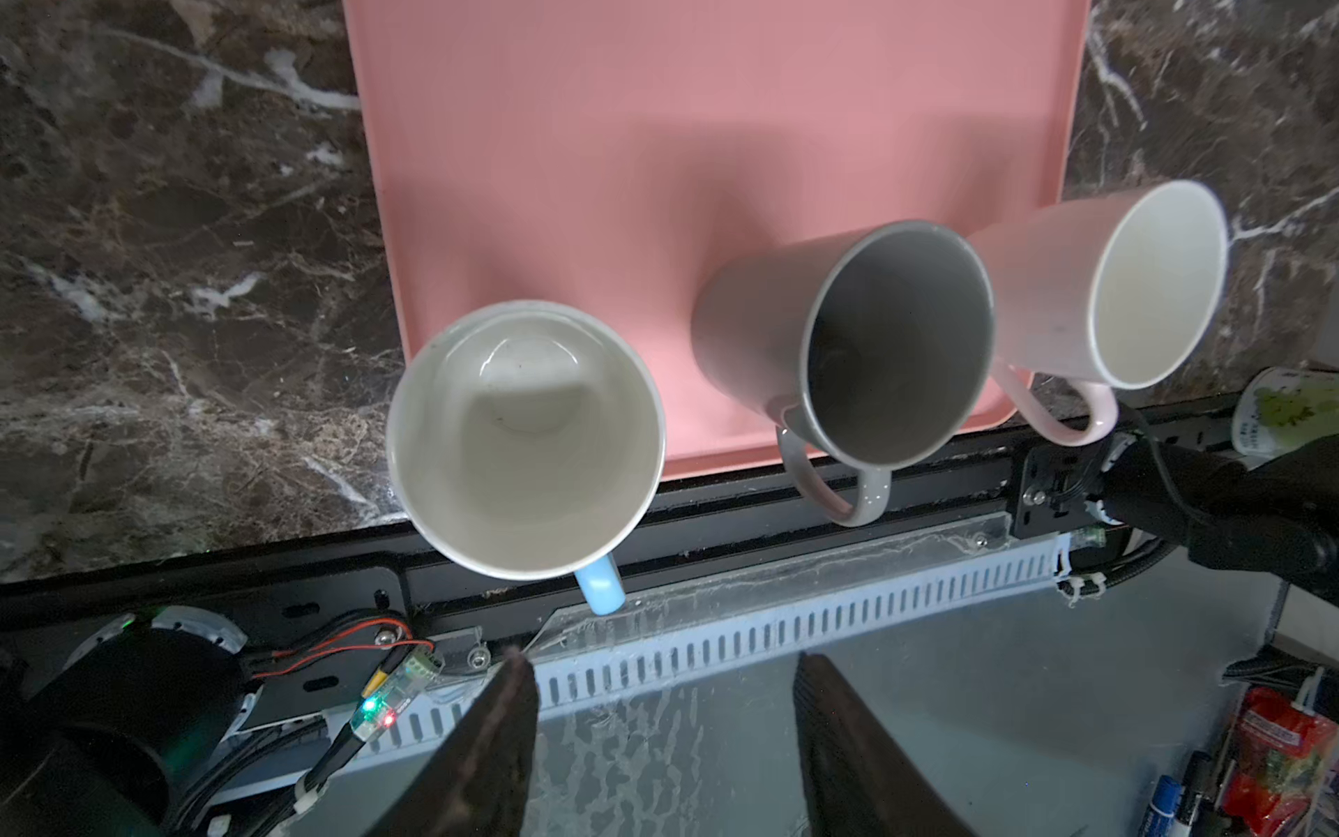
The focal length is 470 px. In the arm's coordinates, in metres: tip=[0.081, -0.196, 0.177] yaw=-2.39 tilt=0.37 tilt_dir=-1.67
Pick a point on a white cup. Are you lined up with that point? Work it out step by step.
White cup: at (1141, 277)
Going straight down, the gripper lands at: (600, 534)
Gap right in the picture ~ 0.275 m
Gap up in the picture ~ 0.084 m
Picture right, in the arm's axes = (cos(yaw), sin(yaw)) = (cos(-2.39), sin(-2.39)) = (-0.731, -0.683)
Picture up, in the arm's axes = (-sin(yaw), cos(yaw)) = (0.683, -0.731)
Move = gap right * picture right + gap up * picture up = 0.275 * (-0.731, -0.683) + 0.084 * (0.683, -0.731) = (-0.144, -0.249) m
New position = tip + move = (0.081, -0.196) + (-0.144, -0.249) = (-0.063, -0.445) m
Length of the move = sqrt((-0.144)**2 + (-0.249)**2) = 0.288 m
Lined up (within 0.02 m)? 0.288 >= 0.02, so no
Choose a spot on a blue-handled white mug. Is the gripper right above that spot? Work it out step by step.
Blue-handled white mug: at (527, 413)
Going straight down, the gripper lands at: (600, 534)
Gap right in the picture ~ -0.020 m
Gap up in the picture ~ 0.021 m
Picture right, in the arm's axes = (cos(yaw), sin(yaw)) = (cos(-2.39), sin(-2.39)) = (-0.731, -0.683)
Picture up, in the arm's axes = (-sin(yaw), cos(yaw)) = (0.683, -0.731)
Move = gap right * picture right + gap up * picture up = -0.020 * (-0.731, -0.683) + 0.021 * (0.683, -0.731) = (0.029, -0.002) m
New position = tip + move = (0.081, -0.196) + (0.029, -0.002) = (0.110, -0.198) m
Length of the move = sqrt(0.029**2 + (-0.002)**2) = 0.029 m
Lined up (within 0.02 m)? 0.029 >= 0.02, so no
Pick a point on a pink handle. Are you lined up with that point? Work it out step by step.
Pink handle: at (1099, 396)
Going straight down, the gripper lands at: (600, 534)
Gap right in the picture ~ 0.247 m
Gap up in the picture ~ 0.031 m
Picture right, in the arm's axes = (cos(yaw), sin(yaw)) = (cos(-2.39), sin(-2.39)) = (-0.731, -0.683)
Picture up, in the arm's axes = (-sin(yaw), cos(yaw)) = (0.683, -0.731)
Move = gap right * picture right + gap up * picture up = 0.247 * (-0.731, -0.683) + 0.031 * (0.683, -0.731) = (-0.159, -0.191) m
New position = tip + move = (0.081, -0.196) + (-0.159, -0.191) = (-0.078, -0.387) m
Length of the move = sqrt((-0.159)**2 + (-0.191)**2) = 0.249 m
Lined up (within 0.02 m)? 0.249 >= 0.02, so no
